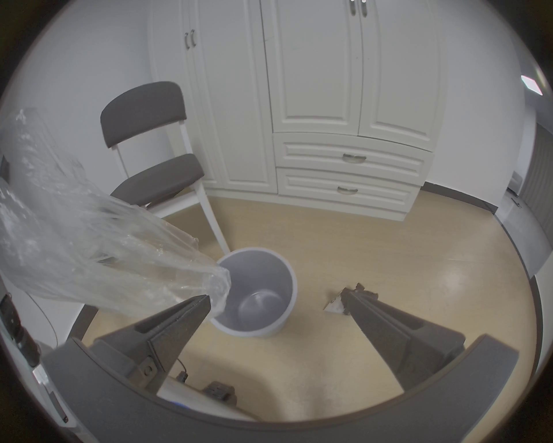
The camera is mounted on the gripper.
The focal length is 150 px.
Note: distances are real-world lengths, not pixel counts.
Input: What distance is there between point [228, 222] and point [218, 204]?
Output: 24.8 cm.
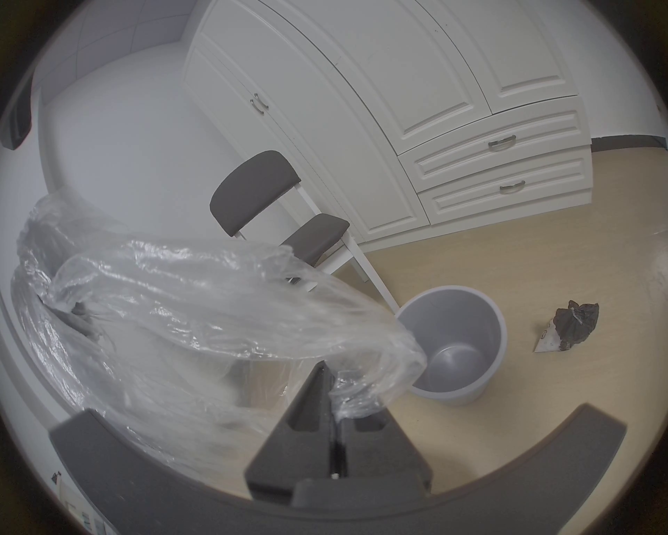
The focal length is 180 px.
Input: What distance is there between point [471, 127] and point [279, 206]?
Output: 125.1 cm.
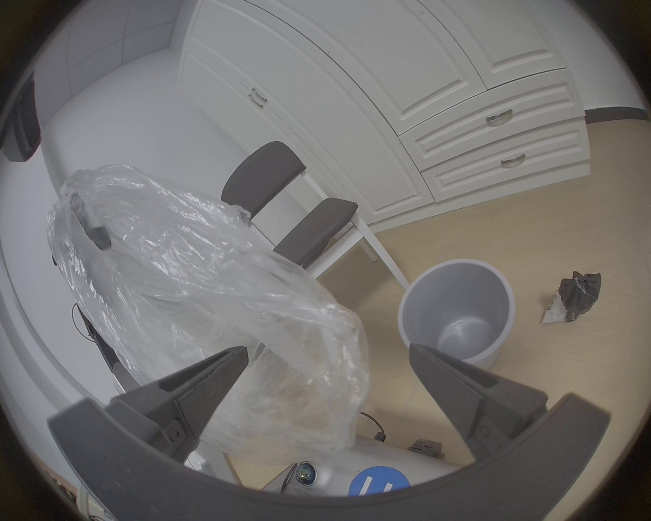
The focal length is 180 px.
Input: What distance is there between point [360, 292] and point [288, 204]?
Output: 93.4 cm.
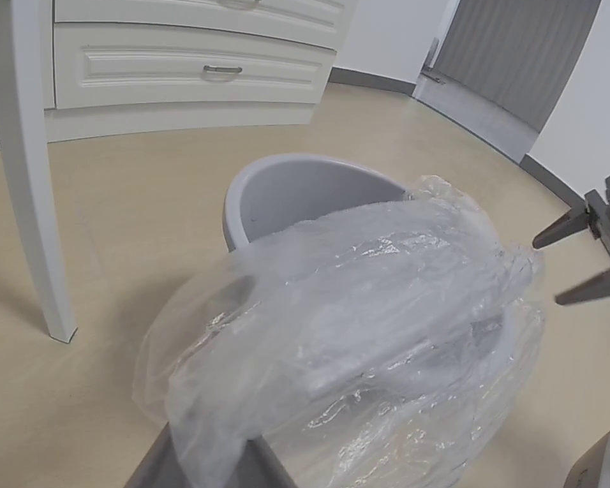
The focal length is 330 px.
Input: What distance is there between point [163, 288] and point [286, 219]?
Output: 21.0 cm.
